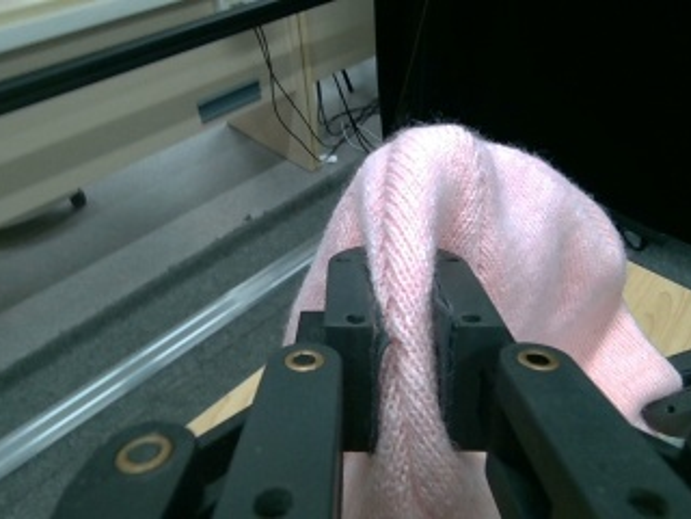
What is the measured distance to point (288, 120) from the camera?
5.399 ft

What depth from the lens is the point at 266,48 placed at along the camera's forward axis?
1.365 m

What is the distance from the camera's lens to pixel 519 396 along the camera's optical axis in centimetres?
6.4

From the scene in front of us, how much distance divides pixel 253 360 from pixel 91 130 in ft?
2.264

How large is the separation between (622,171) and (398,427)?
1.383 meters

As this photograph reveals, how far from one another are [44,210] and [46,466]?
95.2cm

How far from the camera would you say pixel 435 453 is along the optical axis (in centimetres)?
8.2

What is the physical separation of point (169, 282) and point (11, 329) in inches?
16.74

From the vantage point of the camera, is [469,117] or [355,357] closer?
[355,357]

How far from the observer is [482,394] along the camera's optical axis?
0.258 ft

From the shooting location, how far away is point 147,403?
43.65 inches

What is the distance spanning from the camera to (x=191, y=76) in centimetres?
125.2

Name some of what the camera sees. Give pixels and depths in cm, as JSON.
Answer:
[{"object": "metal rail", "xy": [137, 362], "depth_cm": 117.2}]

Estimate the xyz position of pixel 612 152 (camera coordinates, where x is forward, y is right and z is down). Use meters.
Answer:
(1.220, 0.699, -0.281)

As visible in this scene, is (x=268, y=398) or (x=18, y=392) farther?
(x=18, y=392)

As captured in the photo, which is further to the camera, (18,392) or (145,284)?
(145,284)

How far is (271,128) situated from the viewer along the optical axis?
5.763ft

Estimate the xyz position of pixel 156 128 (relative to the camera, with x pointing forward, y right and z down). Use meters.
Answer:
(1.257, -0.508, -0.352)
